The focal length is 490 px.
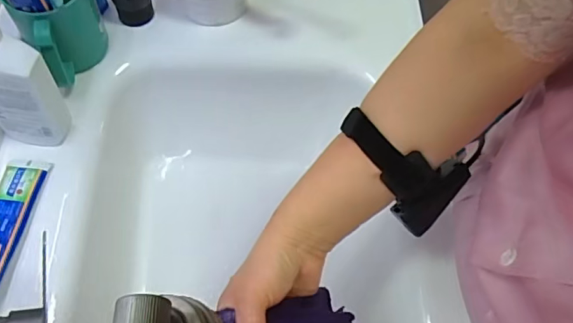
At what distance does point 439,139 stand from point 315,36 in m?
0.290

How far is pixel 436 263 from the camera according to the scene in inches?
18.98

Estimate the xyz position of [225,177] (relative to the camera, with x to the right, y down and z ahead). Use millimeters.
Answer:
(-79, 20, 639)

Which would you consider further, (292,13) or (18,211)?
(292,13)

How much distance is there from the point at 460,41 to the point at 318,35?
292mm

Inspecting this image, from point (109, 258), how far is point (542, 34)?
540 mm

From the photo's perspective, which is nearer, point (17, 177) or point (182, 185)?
point (17, 177)

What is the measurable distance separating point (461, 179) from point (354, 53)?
0.810 ft

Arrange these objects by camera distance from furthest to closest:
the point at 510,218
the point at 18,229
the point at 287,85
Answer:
the point at 287,85, the point at 18,229, the point at 510,218

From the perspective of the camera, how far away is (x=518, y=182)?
0.347 m

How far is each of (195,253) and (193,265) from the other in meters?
0.016

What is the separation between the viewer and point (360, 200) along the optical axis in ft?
1.249

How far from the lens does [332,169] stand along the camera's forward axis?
1.244ft

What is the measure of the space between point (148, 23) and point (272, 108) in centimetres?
18.6

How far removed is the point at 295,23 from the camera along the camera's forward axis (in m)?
0.606

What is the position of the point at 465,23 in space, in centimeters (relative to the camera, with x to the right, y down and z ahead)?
(12.1, -9.4, 32.7)

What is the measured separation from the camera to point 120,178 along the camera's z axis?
615mm

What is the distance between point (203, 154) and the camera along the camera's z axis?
62.4cm

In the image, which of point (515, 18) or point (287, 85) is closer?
point (515, 18)

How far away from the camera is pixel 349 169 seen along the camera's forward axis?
1.227 ft

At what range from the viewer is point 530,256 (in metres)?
0.310

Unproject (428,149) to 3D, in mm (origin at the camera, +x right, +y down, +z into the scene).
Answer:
(106, -9, 364)

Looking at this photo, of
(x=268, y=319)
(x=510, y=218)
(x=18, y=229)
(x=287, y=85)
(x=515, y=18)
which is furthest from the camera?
(x=287, y=85)
